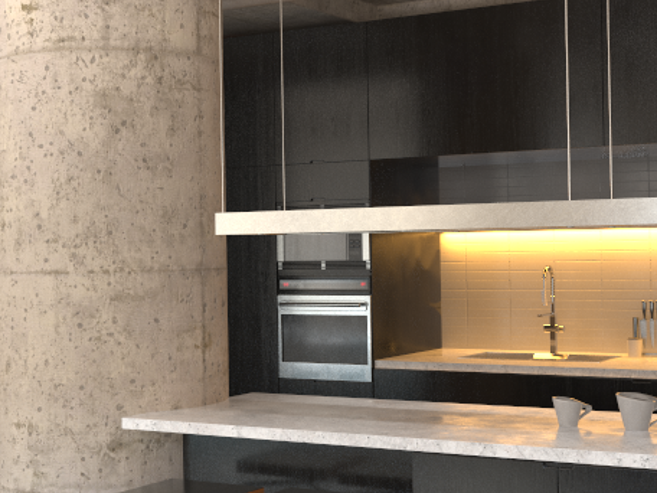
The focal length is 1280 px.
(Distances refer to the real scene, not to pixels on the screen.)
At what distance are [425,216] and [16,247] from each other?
1854 mm

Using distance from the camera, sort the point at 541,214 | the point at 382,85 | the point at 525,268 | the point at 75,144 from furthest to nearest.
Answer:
the point at 525,268 > the point at 382,85 > the point at 75,144 > the point at 541,214

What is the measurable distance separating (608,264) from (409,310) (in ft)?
4.20

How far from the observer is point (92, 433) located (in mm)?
5382

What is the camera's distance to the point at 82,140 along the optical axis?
212 inches

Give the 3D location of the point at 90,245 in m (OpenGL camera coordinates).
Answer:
(-1.01, 0.00, -5.38)

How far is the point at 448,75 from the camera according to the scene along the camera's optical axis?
7.53m

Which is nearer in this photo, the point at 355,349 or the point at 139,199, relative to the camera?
the point at 139,199

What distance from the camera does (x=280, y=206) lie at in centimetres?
812

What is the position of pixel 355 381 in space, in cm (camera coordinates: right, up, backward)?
(16, -83, -785)

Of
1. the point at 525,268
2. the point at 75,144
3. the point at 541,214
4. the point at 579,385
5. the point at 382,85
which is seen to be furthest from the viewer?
the point at 525,268

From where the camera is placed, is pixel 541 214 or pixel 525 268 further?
pixel 525 268

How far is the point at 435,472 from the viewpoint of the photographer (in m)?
4.57

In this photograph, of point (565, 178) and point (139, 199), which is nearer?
point (139, 199)

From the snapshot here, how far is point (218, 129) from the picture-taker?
19.0 feet

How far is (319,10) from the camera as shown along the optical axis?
821 centimetres

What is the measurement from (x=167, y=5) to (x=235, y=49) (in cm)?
278

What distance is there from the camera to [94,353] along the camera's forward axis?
5.38 metres

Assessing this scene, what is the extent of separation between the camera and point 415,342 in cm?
832

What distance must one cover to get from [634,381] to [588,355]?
3.04ft

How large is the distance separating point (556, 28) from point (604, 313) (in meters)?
1.94

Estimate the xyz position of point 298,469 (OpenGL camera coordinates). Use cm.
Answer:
(-12, -91, -524)

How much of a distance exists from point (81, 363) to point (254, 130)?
123 inches
